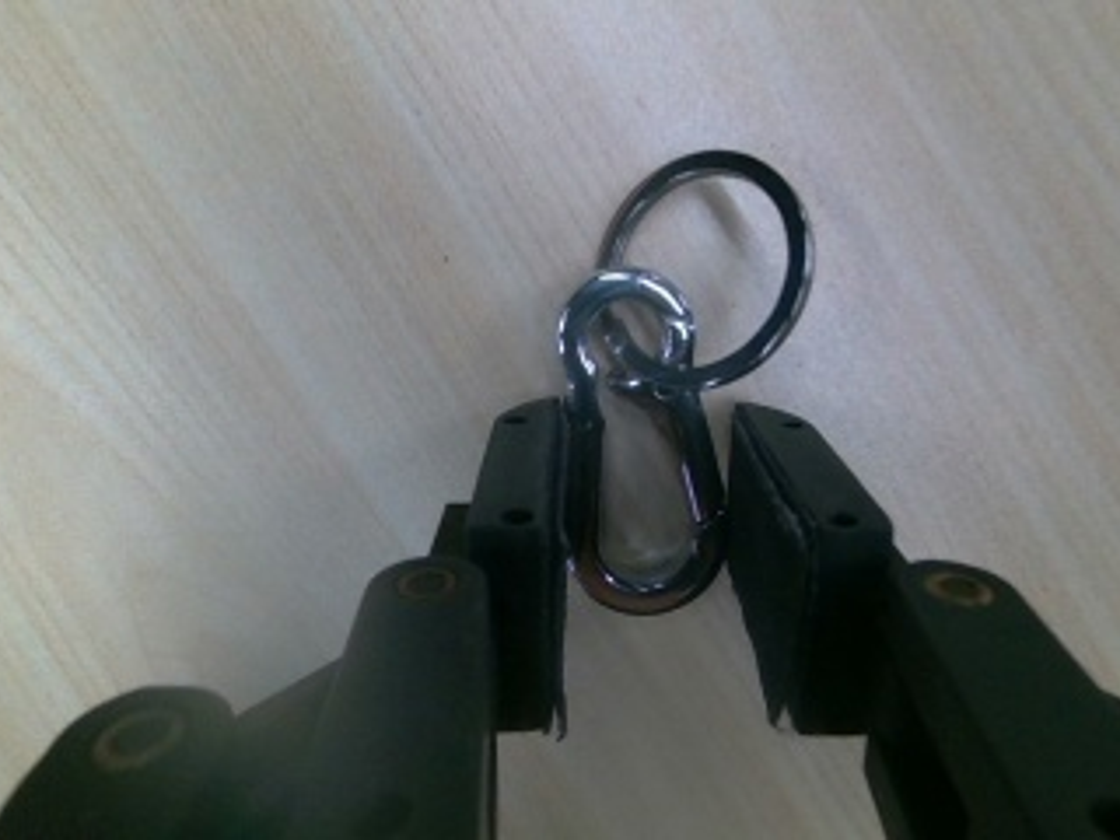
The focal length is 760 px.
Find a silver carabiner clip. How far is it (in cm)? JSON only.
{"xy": [659, 379], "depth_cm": 8.8}
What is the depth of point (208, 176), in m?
0.104
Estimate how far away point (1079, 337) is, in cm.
10.7
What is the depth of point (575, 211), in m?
0.104
